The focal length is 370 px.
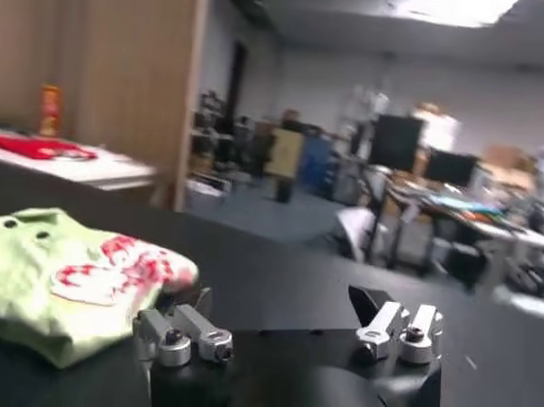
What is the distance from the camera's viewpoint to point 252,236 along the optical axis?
2.388ft

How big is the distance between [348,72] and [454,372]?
23.919ft

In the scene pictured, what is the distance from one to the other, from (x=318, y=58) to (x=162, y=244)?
726.6cm

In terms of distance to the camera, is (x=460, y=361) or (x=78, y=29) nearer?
(x=460, y=361)

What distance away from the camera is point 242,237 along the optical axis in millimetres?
706

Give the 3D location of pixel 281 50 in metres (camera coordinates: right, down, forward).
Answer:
(0.191, -3.025, 7.245)

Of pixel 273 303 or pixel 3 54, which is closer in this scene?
pixel 273 303

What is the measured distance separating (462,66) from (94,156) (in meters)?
7.25

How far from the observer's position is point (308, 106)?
23.891 feet

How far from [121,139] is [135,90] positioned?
0.24 meters

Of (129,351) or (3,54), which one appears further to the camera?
(3,54)

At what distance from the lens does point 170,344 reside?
5.81 inches

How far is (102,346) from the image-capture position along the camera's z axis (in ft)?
0.95

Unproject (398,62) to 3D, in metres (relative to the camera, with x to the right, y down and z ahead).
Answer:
(2.354, -2.635, 6.875)

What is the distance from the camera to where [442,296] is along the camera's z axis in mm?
670

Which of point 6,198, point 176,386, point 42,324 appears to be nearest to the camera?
point 176,386

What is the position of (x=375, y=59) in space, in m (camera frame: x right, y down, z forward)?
(1.941, -2.728, 6.952)

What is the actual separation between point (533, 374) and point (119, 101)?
5.692 feet

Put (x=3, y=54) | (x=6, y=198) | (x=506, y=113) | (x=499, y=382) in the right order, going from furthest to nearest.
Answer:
(x=506, y=113) → (x=3, y=54) → (x=6, y=198) → (x=499, y=382)

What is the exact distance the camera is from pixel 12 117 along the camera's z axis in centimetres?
159.1

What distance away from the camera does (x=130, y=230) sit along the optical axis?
1.934 feet

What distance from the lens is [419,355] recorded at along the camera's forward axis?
0.15 meters

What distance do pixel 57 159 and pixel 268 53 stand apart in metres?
6.94
